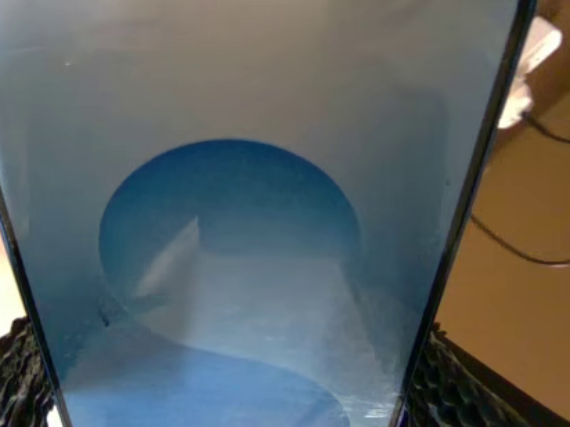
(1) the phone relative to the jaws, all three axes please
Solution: 0 cm left; 6 cm up; 1 cm back
